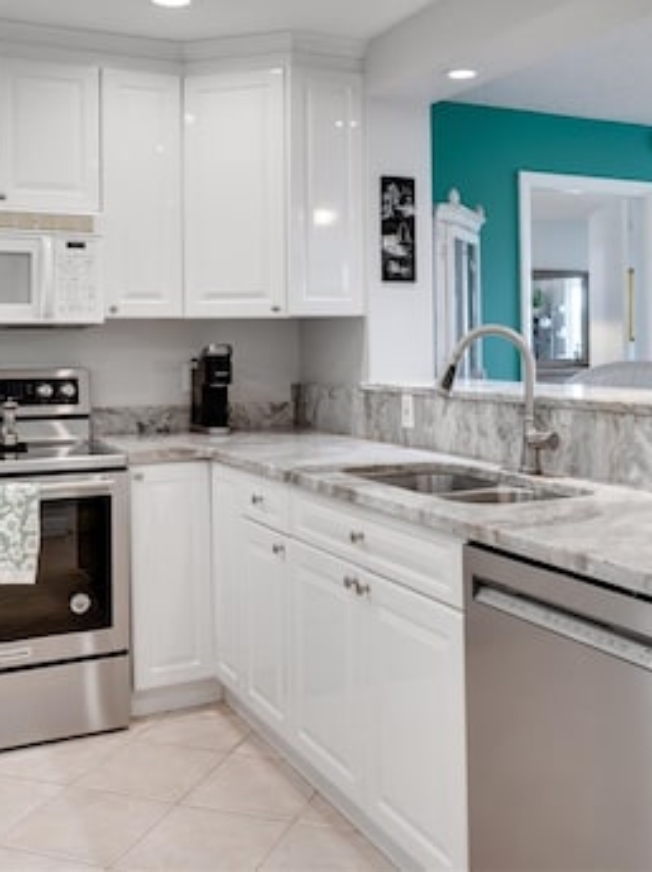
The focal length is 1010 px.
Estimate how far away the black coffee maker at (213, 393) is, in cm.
379.9
